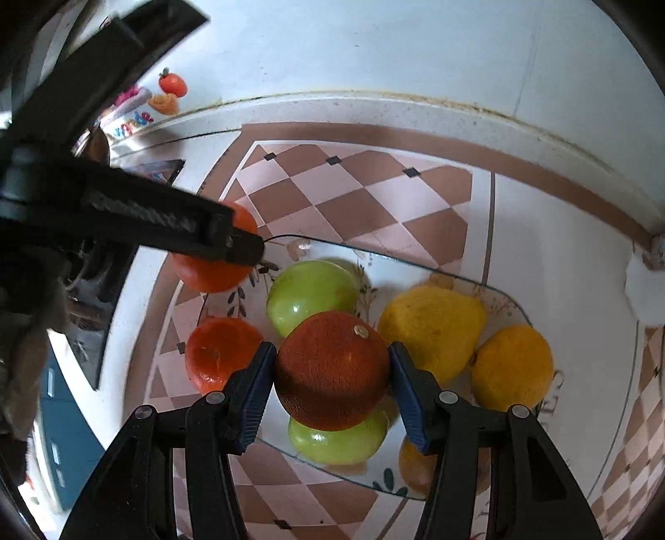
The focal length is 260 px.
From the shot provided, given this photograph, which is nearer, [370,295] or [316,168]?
[370,295]

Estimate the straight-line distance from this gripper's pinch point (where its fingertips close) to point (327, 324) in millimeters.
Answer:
28

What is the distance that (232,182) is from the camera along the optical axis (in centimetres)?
28.1

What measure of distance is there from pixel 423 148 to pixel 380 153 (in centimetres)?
4.8

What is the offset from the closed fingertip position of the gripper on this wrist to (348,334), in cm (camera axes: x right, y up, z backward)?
(0.6, 1.5, 2.5)

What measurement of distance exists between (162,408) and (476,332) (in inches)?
12.03

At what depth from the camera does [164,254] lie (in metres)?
0.277

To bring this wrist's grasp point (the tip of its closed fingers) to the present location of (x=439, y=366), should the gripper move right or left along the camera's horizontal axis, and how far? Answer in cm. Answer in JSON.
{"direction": "right", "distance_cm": 5.4}

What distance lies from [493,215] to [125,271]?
0.464m

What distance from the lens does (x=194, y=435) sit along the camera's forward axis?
0.057 meters

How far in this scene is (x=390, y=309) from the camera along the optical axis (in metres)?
0.135

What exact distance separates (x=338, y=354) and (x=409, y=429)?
1.60 inches

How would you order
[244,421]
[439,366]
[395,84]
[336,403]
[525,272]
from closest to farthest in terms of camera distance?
[244,421]
[336,403]
[439,366]
[525,272]
[395,84]

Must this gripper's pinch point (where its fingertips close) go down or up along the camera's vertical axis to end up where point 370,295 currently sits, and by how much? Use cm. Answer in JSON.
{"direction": "up", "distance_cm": 2.6}

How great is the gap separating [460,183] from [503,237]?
0.219 feet

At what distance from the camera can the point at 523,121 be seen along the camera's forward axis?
0.165 m

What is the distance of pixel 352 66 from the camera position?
19.2 cm

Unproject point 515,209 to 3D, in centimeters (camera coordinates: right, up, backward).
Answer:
(17.5, 6.8, -19.1)

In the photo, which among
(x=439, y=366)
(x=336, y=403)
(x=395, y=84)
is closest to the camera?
(x=336, y=403)

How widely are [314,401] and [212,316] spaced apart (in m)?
0.146

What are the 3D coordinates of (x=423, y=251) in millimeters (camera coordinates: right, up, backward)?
(76, 25, -202)

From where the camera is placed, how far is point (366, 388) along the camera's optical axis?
9.7cm

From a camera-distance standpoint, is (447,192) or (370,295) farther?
(447,192)

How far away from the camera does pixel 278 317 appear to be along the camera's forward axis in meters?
0.159

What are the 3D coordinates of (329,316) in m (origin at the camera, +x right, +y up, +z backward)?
(0.000, -0.015, -0.112)

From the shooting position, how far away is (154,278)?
0.270 m

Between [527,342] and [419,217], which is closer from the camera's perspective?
[527,342]
